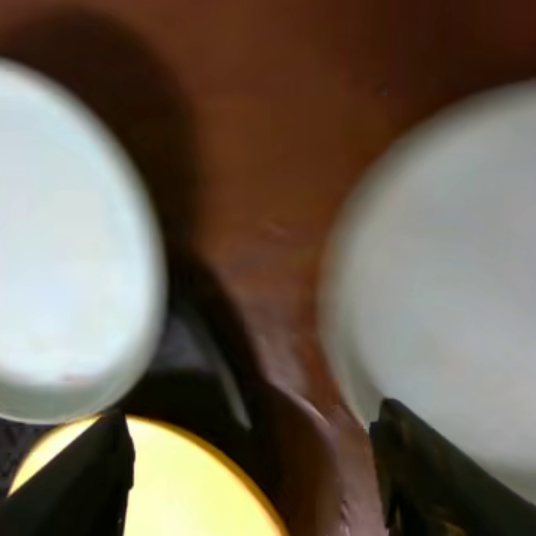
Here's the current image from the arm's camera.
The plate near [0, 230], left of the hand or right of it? Left.
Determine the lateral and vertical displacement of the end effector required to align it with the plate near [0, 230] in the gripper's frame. 13.5 centimetres left; 2.2 centimetres down.
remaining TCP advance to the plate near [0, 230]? 18.1 centimetres.
